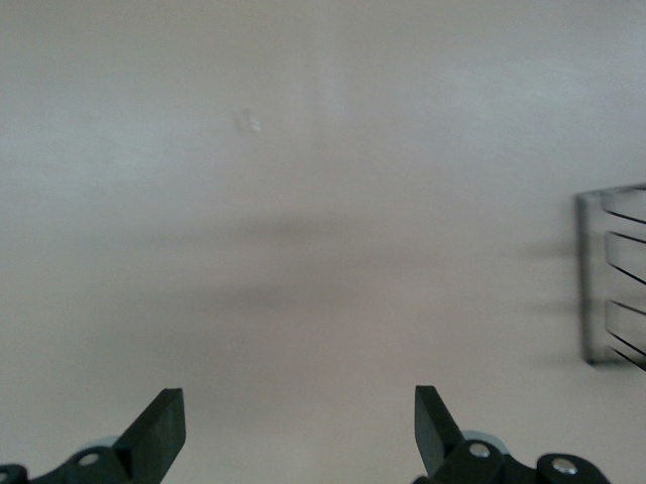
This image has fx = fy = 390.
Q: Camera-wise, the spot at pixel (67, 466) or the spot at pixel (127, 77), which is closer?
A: the spot at pixel (67, 466)
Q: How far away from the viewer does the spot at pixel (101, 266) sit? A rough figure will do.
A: 58 cm
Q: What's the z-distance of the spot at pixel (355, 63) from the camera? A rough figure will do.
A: 47 cm
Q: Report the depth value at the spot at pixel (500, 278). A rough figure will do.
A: 50 cm
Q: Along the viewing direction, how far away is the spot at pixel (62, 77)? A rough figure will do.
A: 53 cm
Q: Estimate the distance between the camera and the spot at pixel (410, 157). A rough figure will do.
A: 49 cm
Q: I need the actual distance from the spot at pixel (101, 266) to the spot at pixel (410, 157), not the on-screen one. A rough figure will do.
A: 47 cm
